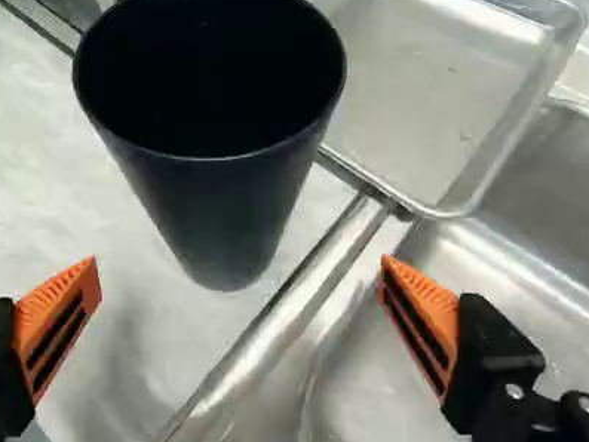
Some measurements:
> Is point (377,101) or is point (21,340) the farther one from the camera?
point (377,101)
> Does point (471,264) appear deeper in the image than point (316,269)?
yes
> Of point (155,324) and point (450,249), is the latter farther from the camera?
yes
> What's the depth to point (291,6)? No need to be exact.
approx. 12 cm
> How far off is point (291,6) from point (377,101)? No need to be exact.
approx. 21 cm
